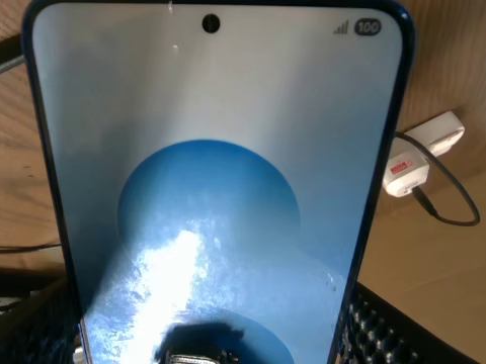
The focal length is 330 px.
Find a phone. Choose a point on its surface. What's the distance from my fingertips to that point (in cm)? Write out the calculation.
Where the fingertips would meet: at (208, 298), depth ≈ 9.5 cm
Phone: at (217, 102), depth ≈ 6.8 cm
Ahead = object depth − fingertip depth = 6.8 − 9.5 = -2.7 cm
Right of the fingertips ≈ 0.2 cm
Down from the fingertips ≈ -5.0 cm
Total distance = √(ahead² + right² + down²) = √((-2.7)² + 0.2² + (-5.0)²) = 5.7 cm
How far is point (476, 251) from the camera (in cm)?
66.5
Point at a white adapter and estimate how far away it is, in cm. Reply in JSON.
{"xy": [437, 132], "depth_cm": 37.2}
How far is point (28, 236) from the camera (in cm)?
31.5
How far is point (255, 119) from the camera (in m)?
0.069
